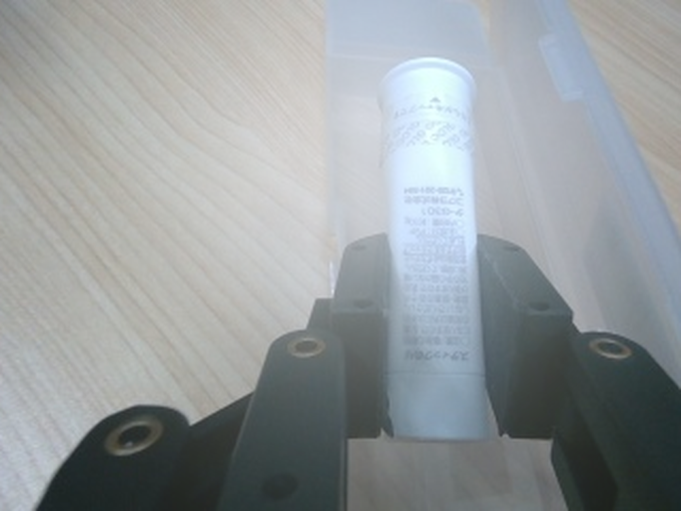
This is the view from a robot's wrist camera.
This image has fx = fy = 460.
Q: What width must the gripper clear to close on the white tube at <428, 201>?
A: The white tube at <428, 201>: about 0.7 inches.
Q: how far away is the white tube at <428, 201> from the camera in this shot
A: 4.0 inches or so.
